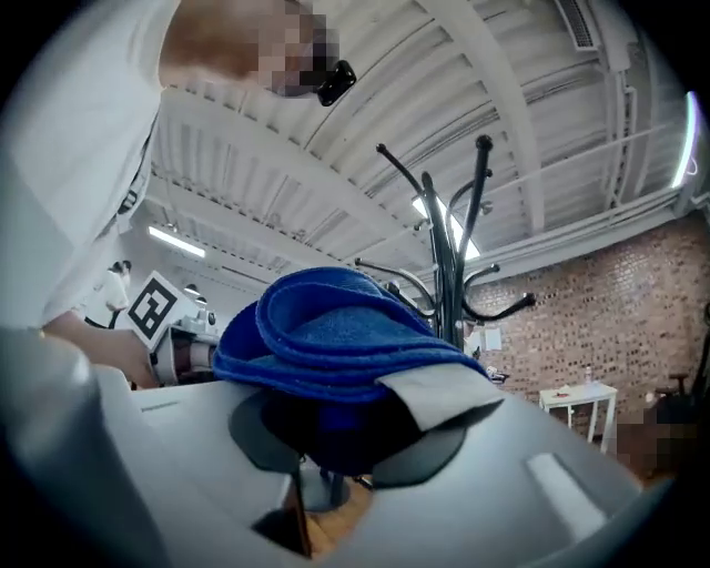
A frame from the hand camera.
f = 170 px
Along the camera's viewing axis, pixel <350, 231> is 2.42 m out.
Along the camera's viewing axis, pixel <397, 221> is 2.07 m out.
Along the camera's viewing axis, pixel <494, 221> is 1.75 m out.
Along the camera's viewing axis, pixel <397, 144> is 1.20 m out.
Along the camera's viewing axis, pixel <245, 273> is 3.79 m out.
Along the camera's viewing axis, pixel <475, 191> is 0.16 m out.
